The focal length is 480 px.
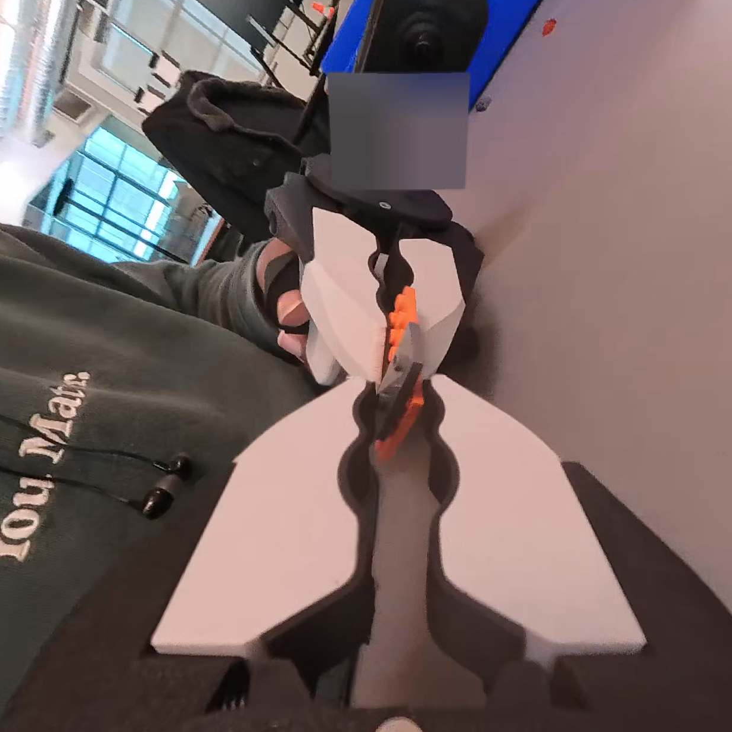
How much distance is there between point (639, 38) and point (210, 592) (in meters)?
0.335

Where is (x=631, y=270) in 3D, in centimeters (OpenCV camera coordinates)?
(11.2, -3.8, 19.7)

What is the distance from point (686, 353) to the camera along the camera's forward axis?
0.159 metres

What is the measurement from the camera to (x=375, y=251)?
198 millimetres

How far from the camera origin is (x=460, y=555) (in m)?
0.072

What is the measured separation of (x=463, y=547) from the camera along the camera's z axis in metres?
0.073

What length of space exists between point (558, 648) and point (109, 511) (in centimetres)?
21.9

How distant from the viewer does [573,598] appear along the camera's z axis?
0.209 feet

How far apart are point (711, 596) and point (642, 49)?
296 mm

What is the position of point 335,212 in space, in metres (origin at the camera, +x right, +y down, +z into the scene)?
(-0.012, -0.063, 0.215)

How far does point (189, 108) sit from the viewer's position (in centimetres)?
132.8

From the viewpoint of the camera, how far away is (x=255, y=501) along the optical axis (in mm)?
85

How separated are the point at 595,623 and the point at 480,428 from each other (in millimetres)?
47

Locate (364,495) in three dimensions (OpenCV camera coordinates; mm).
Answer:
(0, 81, 285)

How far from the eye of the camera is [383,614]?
0.741 ft

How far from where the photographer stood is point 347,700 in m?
0.218
